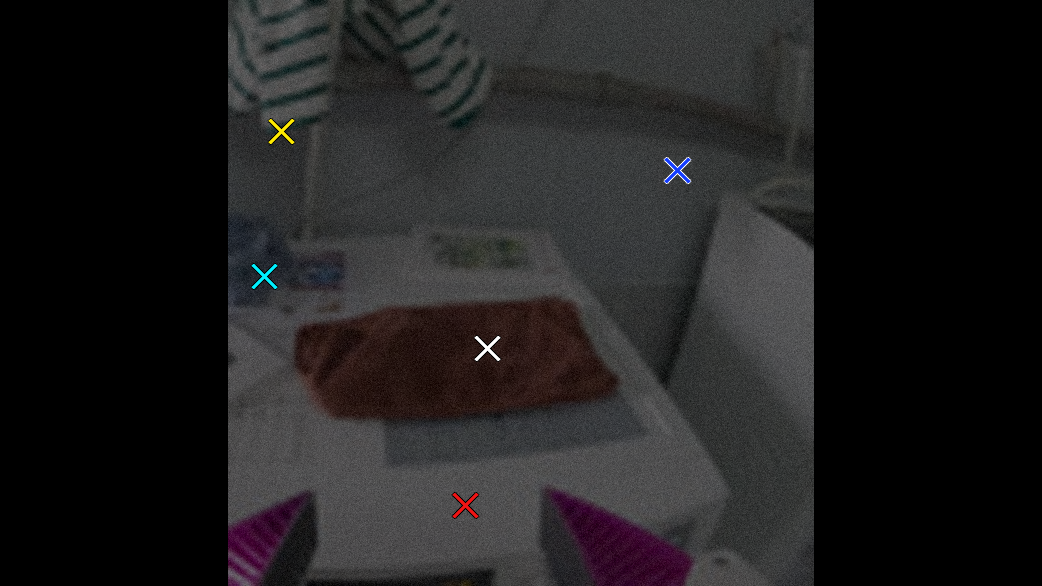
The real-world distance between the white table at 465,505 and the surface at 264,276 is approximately 0.44 meters.
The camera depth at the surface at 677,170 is 0.92 meters.
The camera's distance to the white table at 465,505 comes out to 0.35 meters.
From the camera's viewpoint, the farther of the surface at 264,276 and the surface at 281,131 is the surface at 264,276.
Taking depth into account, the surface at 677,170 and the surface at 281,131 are 0.73 meters apart.
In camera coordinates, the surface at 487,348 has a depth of 0.52 meters.
